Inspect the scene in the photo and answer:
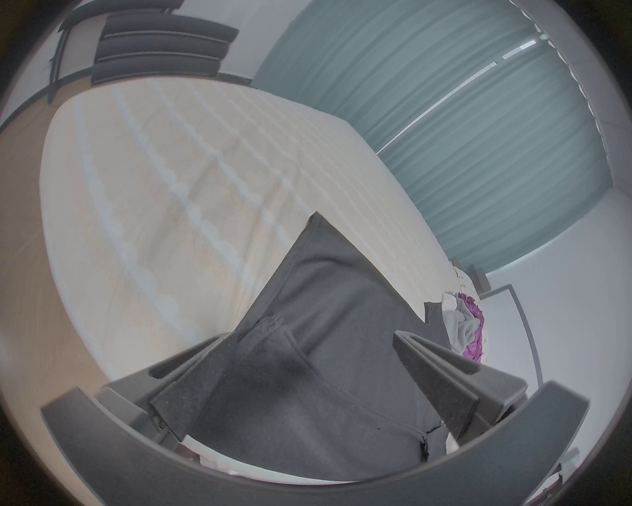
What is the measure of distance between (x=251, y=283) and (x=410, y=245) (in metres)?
0.58

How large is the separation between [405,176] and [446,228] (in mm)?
667

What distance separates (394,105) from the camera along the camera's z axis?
1.09 metres

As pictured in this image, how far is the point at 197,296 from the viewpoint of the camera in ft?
0.42

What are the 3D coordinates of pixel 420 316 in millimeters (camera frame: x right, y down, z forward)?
(280, 167, 392)

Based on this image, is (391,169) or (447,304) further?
(391,169)

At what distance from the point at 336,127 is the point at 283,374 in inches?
38.04

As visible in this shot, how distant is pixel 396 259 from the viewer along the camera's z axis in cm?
42.7

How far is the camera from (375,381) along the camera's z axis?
0.19 metres

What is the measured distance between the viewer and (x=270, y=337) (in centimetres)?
13.7

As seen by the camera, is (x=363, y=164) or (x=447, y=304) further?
(x=363, y=164)

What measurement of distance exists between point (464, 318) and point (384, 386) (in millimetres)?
546

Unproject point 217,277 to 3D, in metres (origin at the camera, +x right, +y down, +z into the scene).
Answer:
(-0.092, 0.023, 0.146)

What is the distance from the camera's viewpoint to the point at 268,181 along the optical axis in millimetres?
244

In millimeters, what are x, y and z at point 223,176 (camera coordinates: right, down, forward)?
(-119, -100, 195)

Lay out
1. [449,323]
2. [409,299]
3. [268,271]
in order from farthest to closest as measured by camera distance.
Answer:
[449,323] → [409,299] → [268,271]

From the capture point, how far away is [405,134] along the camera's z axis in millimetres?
1182

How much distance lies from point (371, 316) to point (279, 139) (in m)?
0.39

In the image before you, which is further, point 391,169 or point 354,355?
point 391,169

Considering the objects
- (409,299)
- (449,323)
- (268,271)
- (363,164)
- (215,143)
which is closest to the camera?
(268,271)

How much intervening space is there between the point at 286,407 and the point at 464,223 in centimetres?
194.7

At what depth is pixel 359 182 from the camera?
50.0 cm

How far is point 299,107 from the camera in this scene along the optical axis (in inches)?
21.83
